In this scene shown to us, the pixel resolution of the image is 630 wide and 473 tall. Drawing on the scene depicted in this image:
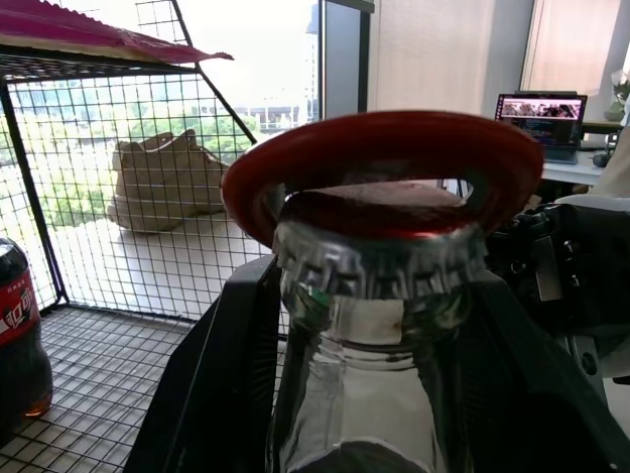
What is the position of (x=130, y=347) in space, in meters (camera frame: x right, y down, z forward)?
(-0.146, 0.088, 0.315)

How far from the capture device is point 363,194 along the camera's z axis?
0.07 meters

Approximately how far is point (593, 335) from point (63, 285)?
0.42 meters

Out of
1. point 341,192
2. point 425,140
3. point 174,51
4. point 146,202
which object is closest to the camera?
point 425,140

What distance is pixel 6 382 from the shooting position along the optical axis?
0.22 metres

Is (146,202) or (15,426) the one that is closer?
(15,426)

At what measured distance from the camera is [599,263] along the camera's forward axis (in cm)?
13.2

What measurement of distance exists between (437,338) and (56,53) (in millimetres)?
213

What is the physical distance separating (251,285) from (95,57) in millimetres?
193

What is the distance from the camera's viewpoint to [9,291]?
0.710 feet

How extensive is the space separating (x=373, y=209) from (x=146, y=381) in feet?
0.87

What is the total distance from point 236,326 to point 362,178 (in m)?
0.03

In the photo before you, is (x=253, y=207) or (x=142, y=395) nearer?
(x=253, y=207)

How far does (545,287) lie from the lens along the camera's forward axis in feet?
0.43

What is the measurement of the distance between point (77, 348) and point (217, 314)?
0.31m

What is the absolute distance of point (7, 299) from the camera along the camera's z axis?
215mm

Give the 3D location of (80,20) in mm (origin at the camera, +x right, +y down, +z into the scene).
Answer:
(-100, -92, 170)

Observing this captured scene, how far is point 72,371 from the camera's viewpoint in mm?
290

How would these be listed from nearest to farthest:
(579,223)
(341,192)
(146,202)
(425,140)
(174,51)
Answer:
(425,140)
(341,192)
(579,223)
(174,51)
(146,202)

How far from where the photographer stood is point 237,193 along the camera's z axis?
66 millimetres

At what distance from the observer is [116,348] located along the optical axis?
0.32 meters

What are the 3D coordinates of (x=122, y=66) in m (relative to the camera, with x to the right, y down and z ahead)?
(-0.113, -0.101, 0.236)

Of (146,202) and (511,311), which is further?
(146,202)
